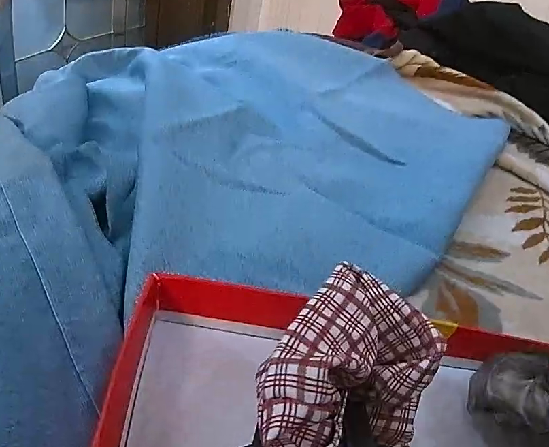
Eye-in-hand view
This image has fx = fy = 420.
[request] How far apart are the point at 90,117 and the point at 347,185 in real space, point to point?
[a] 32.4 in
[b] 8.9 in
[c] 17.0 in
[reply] [b] 8.9 in
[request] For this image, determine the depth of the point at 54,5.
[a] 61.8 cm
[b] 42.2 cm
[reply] [a] 61.8 cm
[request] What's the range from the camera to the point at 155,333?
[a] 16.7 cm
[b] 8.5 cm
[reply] [a] 16.7 cm
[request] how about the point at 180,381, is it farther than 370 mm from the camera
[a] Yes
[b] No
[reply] [b] No
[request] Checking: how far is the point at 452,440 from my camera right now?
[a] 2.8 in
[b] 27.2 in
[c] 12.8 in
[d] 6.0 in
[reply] [d] 6.0 in
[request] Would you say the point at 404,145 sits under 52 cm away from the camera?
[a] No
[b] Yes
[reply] [b] Yes
